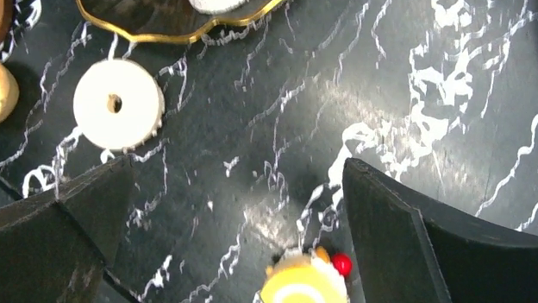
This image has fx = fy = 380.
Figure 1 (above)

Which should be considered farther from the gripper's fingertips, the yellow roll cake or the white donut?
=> The white donut.
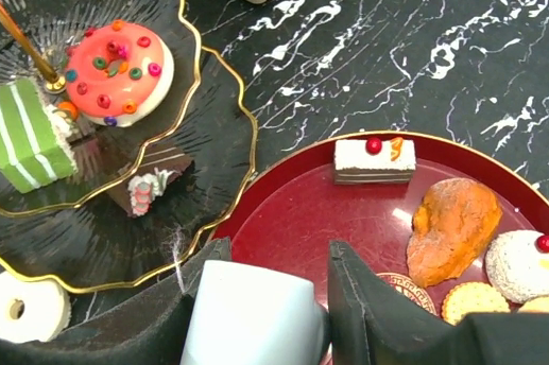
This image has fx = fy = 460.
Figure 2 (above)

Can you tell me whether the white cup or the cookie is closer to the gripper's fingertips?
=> The white cup.
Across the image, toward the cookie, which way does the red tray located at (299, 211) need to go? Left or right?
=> Right.
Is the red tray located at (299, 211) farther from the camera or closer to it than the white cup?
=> Farther.
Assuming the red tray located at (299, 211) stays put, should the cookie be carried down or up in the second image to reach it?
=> Up.
